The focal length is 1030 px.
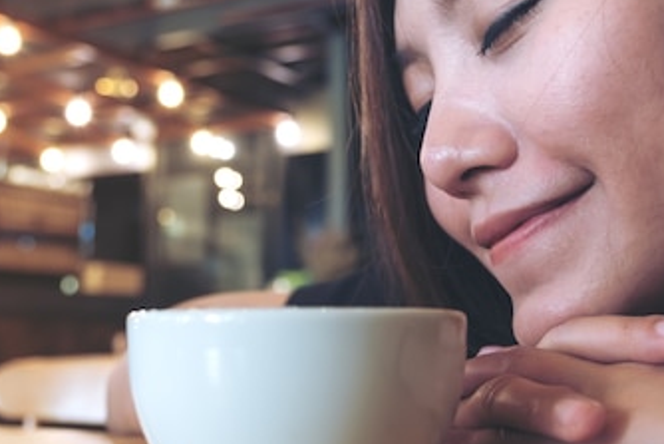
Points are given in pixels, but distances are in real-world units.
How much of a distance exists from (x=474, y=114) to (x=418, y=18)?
0.36ft

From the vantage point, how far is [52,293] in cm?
371

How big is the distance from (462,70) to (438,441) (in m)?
0.49

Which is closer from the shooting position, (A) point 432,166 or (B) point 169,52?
(A) point 432,166

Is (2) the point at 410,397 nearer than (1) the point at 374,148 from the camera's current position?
Yes

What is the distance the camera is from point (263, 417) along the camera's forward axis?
45cm

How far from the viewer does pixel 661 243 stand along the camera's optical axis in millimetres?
886

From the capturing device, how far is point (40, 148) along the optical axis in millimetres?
6817

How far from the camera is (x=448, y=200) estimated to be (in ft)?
3.25

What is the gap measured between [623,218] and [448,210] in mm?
193

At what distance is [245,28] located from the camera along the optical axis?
5.57 meters

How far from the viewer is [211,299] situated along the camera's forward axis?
4.84 feet

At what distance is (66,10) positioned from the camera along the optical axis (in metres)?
6.31

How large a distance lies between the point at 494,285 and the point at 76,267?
3.38 m

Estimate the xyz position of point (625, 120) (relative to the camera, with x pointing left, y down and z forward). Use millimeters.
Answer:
(-251, -87, 865)

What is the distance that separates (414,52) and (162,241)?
531cm

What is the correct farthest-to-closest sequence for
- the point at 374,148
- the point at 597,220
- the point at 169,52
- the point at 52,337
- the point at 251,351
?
the point at 169,52 > the point at 52,337 > the point at 374,148 > the point at 597,220 > the point at 251,351

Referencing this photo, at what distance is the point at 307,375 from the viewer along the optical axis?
0.45m

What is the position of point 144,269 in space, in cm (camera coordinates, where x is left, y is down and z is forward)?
(106, 27, 598)

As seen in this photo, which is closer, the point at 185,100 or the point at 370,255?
the point at 370,255

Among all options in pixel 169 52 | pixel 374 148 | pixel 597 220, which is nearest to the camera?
pixel 597 220

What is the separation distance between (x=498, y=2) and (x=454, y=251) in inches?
16.2

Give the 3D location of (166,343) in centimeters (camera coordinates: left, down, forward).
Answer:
(7, 5, 47)
